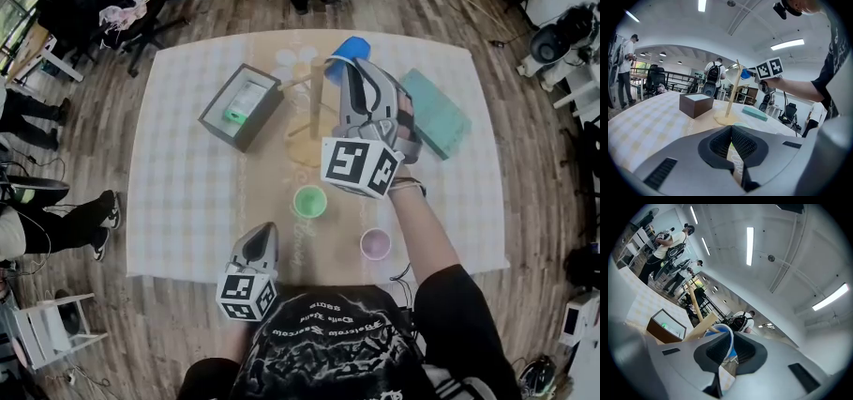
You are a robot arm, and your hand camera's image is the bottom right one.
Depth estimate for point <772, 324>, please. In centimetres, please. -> 207.0 centimetres
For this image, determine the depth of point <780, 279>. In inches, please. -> 69.7 inches
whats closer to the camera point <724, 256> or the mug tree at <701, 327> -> the mug tree at <701, 327>
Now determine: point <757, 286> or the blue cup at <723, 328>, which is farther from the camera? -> point <757, 286>
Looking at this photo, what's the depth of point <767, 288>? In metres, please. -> 2.611 metres
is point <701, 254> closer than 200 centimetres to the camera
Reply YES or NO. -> NO
